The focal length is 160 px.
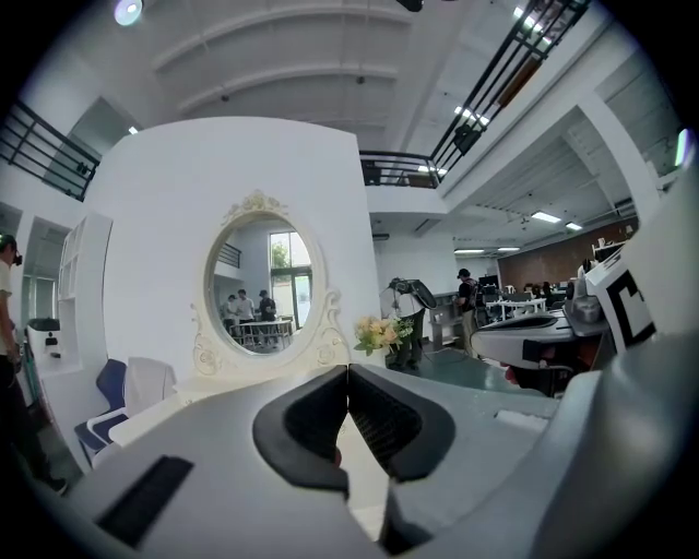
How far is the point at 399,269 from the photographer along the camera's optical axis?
3.381 metres

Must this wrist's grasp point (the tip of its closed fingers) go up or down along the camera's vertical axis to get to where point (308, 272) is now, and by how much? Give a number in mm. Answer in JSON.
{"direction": "up", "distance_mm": 80}

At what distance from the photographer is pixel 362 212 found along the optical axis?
69.5 centimetres

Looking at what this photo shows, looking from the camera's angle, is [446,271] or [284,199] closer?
[284,199]

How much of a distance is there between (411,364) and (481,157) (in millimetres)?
3090

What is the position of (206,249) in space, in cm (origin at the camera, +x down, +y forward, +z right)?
(-12.4, 56.2, -59.2)

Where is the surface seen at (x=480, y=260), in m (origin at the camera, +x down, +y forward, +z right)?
(-0.575, 4.268, 4.024)

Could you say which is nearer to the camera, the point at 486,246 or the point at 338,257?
the point at 338,257

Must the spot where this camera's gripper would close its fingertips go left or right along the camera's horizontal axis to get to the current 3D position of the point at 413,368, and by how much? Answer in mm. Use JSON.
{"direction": "right", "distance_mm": 1012}

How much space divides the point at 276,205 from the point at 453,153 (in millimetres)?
3347

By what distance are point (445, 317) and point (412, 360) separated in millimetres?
1548

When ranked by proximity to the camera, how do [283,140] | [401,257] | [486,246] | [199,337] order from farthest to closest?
1. [486,246]
2. [401,257]
3. [283,140]
4. [199,337]

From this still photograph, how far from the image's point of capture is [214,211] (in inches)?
23.72

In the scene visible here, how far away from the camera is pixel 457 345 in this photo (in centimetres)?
314.0

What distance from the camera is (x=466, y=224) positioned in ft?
9.777

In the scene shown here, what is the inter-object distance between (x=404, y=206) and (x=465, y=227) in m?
2.004

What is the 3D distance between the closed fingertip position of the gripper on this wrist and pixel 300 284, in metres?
0.562

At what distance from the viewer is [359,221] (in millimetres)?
687

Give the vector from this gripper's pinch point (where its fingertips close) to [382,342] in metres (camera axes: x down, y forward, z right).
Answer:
(0.149, 0.394, 0.102)

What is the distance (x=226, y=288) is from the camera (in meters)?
0.613

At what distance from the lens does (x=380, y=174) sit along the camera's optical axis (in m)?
2.608

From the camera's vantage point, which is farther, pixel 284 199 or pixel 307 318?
pixel 284 199

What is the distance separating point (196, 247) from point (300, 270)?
49.1 cm

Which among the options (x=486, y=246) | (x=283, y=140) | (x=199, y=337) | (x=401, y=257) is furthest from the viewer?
(x=486, y=246)

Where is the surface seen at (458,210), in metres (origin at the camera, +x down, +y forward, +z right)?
(-1.123, 2.285, 1.780)

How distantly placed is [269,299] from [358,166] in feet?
2.468

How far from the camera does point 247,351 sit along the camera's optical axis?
0.575m
